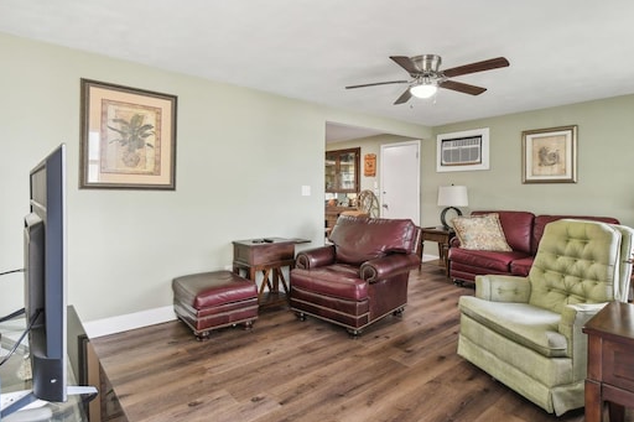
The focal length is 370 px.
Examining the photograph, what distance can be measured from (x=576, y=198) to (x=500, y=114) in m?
1.50

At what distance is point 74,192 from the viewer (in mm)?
3016

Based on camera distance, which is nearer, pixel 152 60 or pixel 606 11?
pixel 606 11

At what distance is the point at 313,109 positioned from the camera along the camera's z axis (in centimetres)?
456

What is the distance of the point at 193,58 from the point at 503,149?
4.33 meters

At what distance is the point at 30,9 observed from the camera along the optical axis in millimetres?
2297

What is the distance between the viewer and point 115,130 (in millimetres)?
3161

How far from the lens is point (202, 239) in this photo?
3.73 m

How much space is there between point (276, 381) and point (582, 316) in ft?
5.95

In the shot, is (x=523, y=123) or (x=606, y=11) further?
(x=523, y=123)

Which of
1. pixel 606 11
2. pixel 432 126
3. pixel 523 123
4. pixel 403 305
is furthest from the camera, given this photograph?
pixel 432 126

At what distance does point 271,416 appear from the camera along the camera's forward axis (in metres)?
2.08

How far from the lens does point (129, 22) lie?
8.07 feet

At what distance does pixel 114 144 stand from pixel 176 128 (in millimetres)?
547

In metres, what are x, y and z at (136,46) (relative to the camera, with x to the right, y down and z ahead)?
(-1.40, -1.29, 2.86)

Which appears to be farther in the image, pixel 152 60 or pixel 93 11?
pixel 152 60

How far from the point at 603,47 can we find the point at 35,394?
3.78 meters

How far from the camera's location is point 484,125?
5.42m

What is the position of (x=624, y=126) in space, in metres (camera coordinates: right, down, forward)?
(3.55, -0.98, 4.12)

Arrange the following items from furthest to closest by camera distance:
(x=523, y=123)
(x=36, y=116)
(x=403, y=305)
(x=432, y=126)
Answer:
(x=432, y=126) > (x=523, y=123) > (x=403, y=305) > (x=36, y=116)

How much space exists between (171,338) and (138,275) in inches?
25.8

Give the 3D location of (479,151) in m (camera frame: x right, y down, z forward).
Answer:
(2.48, -0.91, 5.51)

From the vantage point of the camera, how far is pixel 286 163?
171 inches
